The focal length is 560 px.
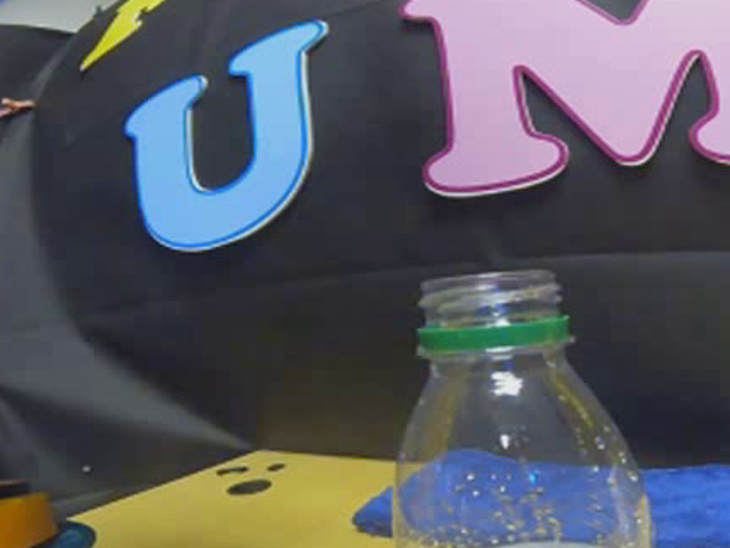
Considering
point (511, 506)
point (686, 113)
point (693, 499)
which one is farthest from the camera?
point (686, 113)

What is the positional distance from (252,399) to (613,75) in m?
0.609

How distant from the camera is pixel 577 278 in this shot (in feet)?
1.712

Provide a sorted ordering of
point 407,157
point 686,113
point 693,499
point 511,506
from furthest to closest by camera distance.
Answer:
1. point 407,157
2. point 686,113
3. point 693,499
4. point 511,506

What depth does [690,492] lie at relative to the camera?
0.365m

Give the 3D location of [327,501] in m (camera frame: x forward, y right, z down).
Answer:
(0.578, -0.051, 0.277)

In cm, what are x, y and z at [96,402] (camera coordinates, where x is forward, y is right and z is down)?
(74.8, -41.1, 17.1)

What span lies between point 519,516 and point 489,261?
0.463m

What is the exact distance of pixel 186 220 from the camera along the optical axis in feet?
2.459

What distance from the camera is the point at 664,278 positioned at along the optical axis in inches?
18.83

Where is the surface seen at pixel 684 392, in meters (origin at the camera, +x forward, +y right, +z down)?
(0.474, 0.312, 0.121)

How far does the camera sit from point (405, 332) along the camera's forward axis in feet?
2.043

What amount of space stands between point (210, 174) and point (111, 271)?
21.7 centimetres

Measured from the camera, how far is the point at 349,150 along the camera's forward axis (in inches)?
24.93

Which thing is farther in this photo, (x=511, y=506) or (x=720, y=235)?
(x=720, y=235)

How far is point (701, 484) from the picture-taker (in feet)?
1.234

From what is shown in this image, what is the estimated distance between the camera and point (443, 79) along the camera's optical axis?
57.2cm

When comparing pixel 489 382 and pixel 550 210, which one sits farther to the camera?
pixel 550 210

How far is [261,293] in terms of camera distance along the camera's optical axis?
2.333ft

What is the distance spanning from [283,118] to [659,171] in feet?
1.412

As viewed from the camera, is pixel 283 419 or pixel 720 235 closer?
pixel 720 235

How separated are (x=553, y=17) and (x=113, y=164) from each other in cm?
63.3

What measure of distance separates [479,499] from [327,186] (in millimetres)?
560
